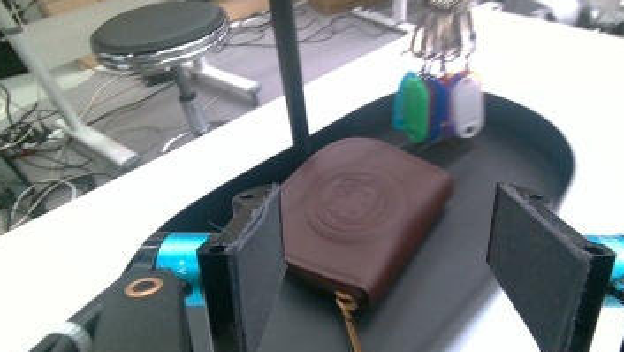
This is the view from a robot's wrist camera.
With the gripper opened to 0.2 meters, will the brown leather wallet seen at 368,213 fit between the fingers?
Yes
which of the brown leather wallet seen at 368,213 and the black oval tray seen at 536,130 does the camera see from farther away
The black oval tray
